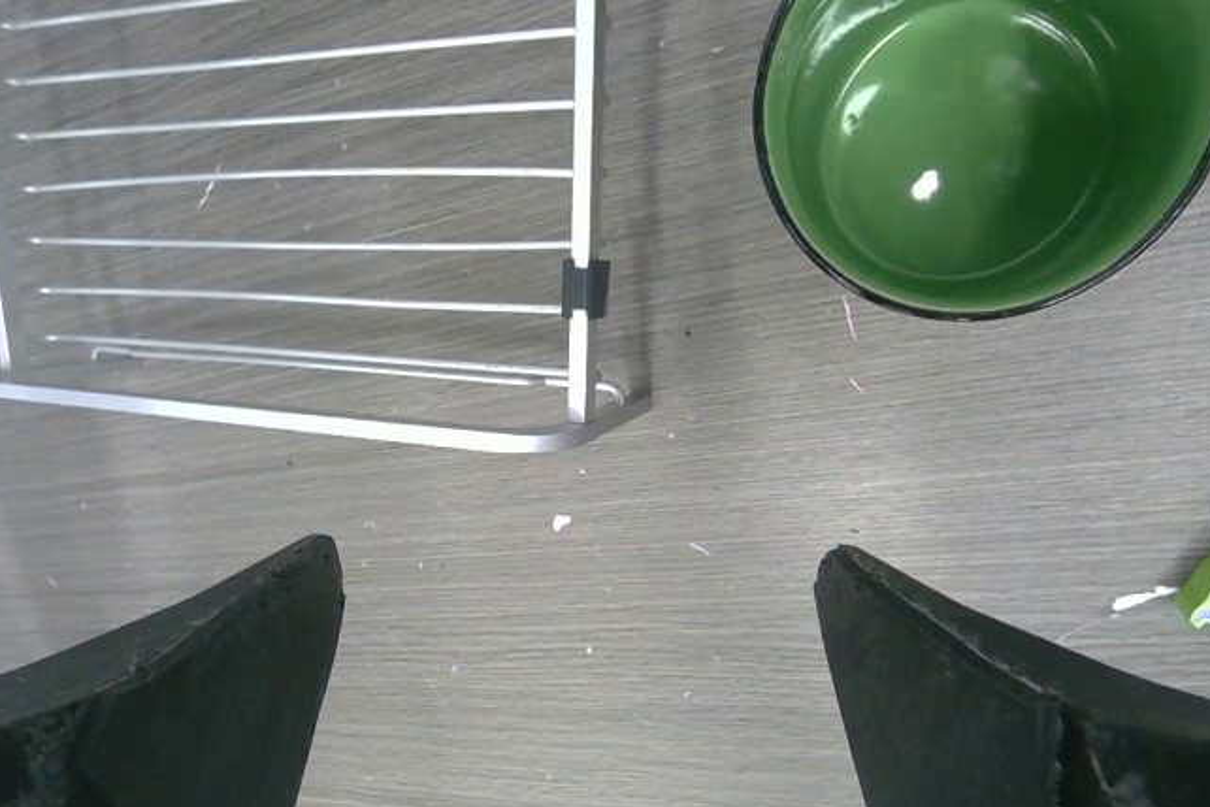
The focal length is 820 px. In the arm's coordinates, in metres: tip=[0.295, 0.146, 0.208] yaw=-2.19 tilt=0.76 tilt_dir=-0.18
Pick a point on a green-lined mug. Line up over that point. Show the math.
Green-lined mug: pixel (988, 132)
Spot straight below the gripper: (768, 414)
Error right in the image ≈ 0.072 m
Error up in the image ≈ 0.102 m
Image right, in the arm's axes = (cos(yaw), sin(yaw)) = (cos(-2.19), sin(-2.19)) = (-0.580, -0.814)
Image up, in the arm's axes = (-sin(yaw), cos(yaw)) = (0.814, -0.580)
Move = error right × image right + error up × image up = 0.072 × (-0.580, -0.814) + 0.102 × (0.814, -0.580) = (0.041, -0.118) m
Target = tip + move = (0.295, 0.146) + (0.041, -0.118) = (0.336, 0.028) m
Distance to move = √(0.041² + (-0.118)²) = 0.125 m
Lined up to begin with (within 0.02 m)? 0.125 ≥ 0.02, so no
